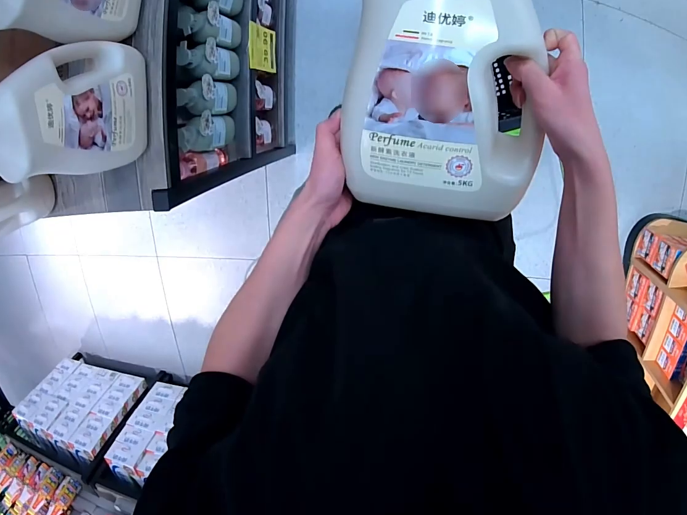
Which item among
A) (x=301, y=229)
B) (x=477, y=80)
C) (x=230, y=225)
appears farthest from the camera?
(x=230, y=225)

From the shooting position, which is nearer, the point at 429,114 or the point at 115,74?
the point at 429,114

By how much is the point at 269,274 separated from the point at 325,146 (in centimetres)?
15.4

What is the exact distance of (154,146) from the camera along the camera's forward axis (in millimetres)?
592

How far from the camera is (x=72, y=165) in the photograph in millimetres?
418

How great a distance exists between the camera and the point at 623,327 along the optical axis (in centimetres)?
33.1

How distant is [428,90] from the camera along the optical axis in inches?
12.09

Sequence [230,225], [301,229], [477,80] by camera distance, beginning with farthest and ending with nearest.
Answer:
[230,225] > [301,229] > [477,80]

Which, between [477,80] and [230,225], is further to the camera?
[230,225]

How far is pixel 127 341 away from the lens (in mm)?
1957

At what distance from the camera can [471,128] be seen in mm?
329

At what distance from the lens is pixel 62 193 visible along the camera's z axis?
0.66 metres

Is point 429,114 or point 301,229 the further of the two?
point 301,229

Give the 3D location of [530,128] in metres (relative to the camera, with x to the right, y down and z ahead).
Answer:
(0.194, -0.142, 0.351)

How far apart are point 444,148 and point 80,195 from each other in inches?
27.99

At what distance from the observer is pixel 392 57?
295 millimetres

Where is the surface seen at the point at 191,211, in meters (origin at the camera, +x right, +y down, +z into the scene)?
(-0.670, -0.216, 1.586)

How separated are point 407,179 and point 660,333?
53.61 inches

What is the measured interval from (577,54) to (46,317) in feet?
10.35

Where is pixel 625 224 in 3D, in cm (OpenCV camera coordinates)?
(119.5, -18.0, 129.1)

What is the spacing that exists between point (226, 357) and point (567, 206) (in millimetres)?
397

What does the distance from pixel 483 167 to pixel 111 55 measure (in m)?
0.57

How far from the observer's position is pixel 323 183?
1.342ft
